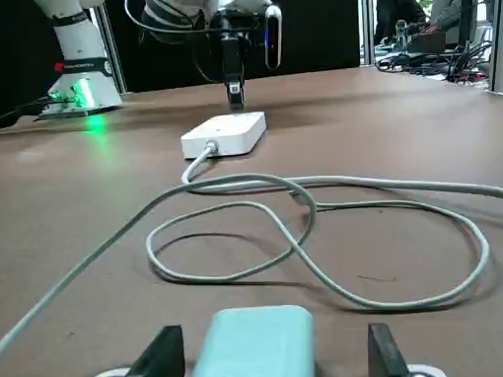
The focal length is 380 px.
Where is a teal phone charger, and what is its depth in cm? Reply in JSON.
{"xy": [251, 366], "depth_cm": 12.5}
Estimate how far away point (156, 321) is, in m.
0.19
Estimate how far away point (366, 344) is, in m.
0.16
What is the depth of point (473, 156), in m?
0.39
